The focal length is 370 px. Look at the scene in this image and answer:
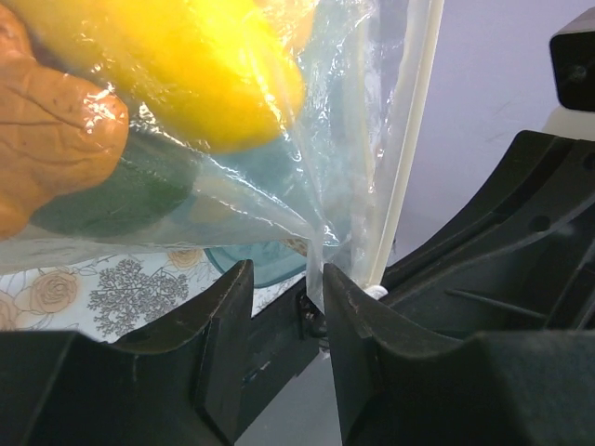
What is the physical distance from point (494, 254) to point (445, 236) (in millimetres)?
22

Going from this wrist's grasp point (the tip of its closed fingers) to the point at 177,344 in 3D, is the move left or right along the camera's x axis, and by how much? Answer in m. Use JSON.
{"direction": "left", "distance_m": 0.019}

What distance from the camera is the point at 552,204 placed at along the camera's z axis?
14.6 centimetres

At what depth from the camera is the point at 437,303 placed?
15.3cm

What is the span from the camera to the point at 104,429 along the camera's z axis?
0.040m

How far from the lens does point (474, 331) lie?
0.541 ft

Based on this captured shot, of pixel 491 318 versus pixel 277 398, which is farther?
pixel 277 398

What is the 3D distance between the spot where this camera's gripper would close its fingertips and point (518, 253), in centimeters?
9.9

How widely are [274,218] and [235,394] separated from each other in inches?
2.59

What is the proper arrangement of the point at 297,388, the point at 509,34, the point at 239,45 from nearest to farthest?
the point at 239,45 < the point at 297,388 < the point at 509,34

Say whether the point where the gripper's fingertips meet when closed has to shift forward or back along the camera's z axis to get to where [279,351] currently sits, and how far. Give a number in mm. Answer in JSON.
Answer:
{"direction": "forward", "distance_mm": 292}

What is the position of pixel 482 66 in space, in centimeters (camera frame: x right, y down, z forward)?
(32.2, -26.9, 60.5)

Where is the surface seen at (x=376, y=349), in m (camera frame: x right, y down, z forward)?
(0.015, 0.022, 0.064)

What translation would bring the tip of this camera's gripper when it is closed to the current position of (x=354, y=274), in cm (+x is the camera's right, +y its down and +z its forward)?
(2.8, 0.2, 0.1)

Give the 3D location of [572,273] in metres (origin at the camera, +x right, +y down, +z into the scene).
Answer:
(0.117, 0.020, 0.150)

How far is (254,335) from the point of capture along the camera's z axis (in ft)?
1.298

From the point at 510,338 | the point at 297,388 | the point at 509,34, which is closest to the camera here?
the point at 510,338

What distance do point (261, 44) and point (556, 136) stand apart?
13.6 centimetres

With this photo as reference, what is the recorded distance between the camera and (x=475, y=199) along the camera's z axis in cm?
17.2

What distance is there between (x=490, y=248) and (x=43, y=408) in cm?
15.5

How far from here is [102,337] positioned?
0.817ft

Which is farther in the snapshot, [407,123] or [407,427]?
[407,123]

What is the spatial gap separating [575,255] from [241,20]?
0.521 ft

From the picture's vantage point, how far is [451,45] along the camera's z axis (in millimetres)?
619

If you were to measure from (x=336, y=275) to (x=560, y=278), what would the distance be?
0.339 ft

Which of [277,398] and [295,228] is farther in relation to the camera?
[277,398]

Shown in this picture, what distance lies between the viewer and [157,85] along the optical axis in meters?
0.117
